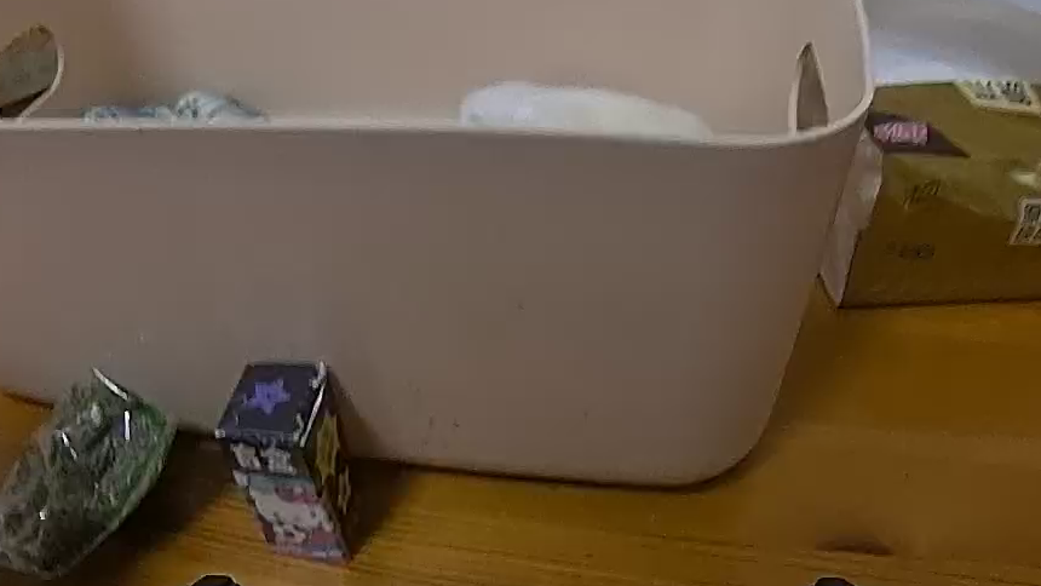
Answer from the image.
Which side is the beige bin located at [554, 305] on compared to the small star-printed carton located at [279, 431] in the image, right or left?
Right.

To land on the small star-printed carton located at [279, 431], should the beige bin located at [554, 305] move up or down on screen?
Down.

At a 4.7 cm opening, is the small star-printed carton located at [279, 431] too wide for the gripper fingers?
Nope.

